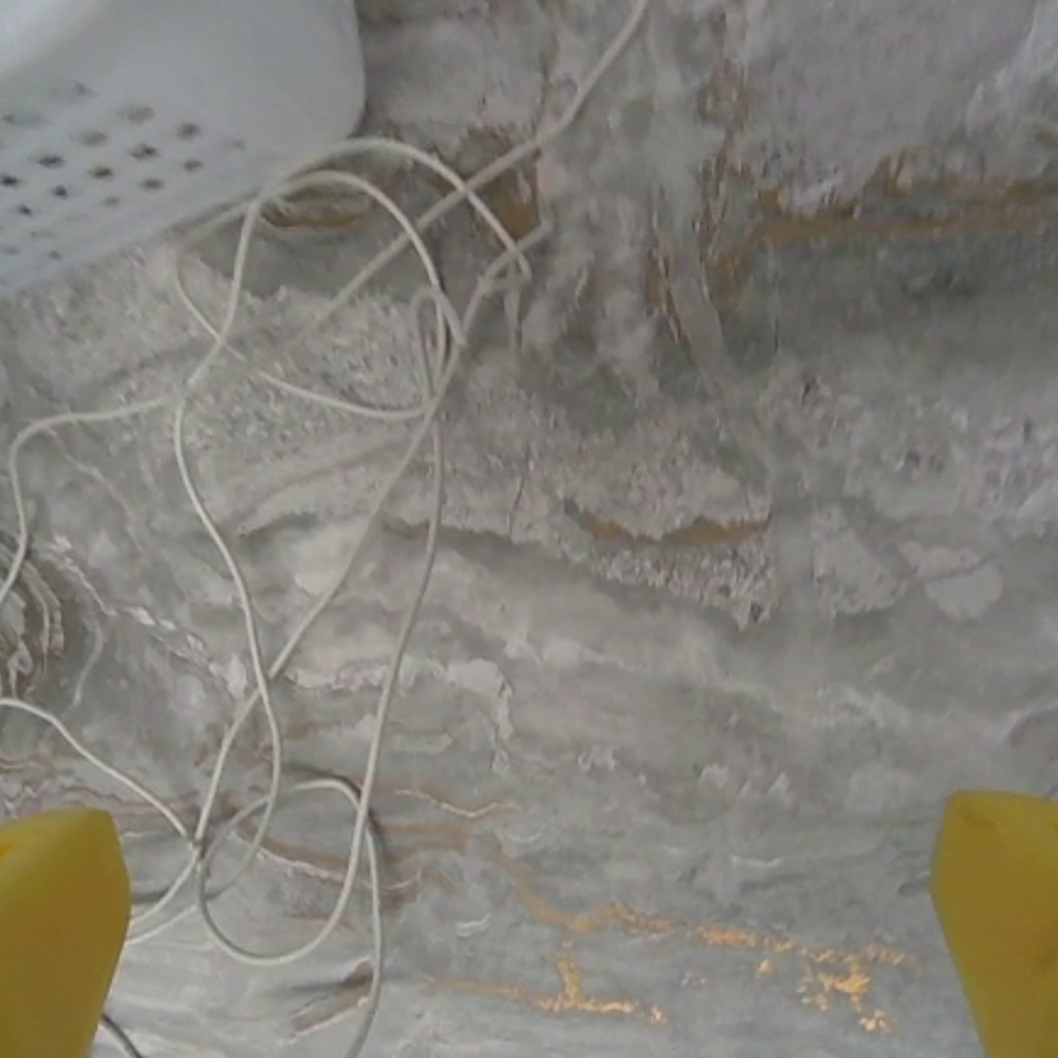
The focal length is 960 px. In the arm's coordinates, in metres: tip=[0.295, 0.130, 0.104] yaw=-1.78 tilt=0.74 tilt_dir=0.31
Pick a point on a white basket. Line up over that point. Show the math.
White basket: at (106, 71)
Going straight down, the gripper lands at: (727, 760)
Offset right in the picture ≈ -0.072 m
Offset up in the picture ≈ 0.109 m
Picture right, in the arm's axes = (cos(yaw), sin(yaw)) = (cos(-1.78), sin(-1.78)) = (-0.208, -0.978)
Picture up, in the arm's axes = (-sin(yaw), cos(yaw)) = (0.978, -0.208)
Move = offset right × picture right + offset up × picture up = -0.072 × (-0.208, -0.978) + 0.109 × (0.978, -0.208) = (0.122, 0.048) m
New position = tip + move = (0.295, 0.130) + (0.122, 0.048) = (0.417, 0.178) m
Length of the move = √(0.122² + 0.048²) = 0.131 m
Lined up already (within 0.02 m)? 0.131 ≥ 0.02, so no
